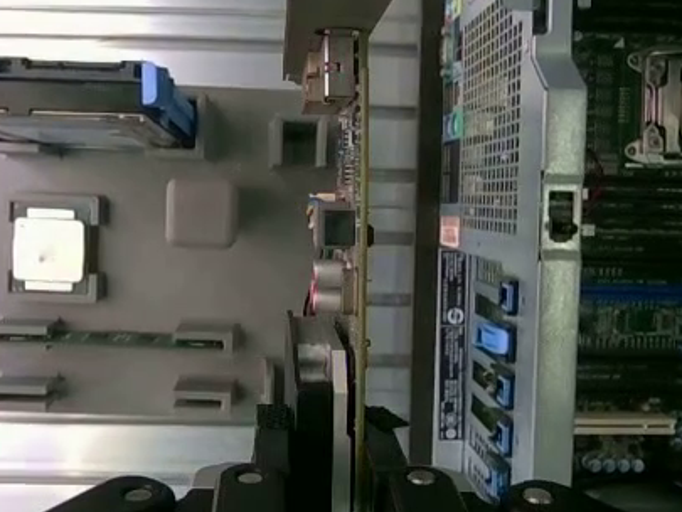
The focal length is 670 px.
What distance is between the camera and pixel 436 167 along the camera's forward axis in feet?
1.350

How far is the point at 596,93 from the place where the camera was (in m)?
0.415

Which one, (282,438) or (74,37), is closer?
(282,438)

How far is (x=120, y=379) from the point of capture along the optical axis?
0.410m

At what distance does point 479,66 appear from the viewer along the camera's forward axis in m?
0.342

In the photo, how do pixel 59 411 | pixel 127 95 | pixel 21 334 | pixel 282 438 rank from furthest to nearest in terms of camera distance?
pixel 59 411 > pixel 21 334 > pixel 127 95 > pixel 282 438

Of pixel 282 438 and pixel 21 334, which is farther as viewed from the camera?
pixel 21 334

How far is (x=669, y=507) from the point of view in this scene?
1.334ft

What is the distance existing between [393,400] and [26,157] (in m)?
0.277

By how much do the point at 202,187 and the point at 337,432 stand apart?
161 millimetres

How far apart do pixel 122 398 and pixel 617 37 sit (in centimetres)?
38.1

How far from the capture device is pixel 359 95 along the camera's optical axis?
140 mm

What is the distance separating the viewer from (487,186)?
1.083ft

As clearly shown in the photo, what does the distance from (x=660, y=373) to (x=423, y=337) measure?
152mm

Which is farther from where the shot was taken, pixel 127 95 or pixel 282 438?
pixel 127 95

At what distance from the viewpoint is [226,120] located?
0.408 m

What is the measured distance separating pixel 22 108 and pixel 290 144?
16.2 centimetres

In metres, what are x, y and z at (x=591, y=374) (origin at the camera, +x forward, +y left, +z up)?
(0.430, -0.156, -0.074)

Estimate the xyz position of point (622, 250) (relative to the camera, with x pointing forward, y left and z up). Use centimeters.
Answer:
(42.4, -17.4, 0.4)

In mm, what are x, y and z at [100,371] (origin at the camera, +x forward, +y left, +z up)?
(408, 151, -72)

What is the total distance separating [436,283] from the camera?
41.9 centimetres

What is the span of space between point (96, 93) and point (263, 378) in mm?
221

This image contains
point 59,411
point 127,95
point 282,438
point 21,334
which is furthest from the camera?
point 59,411
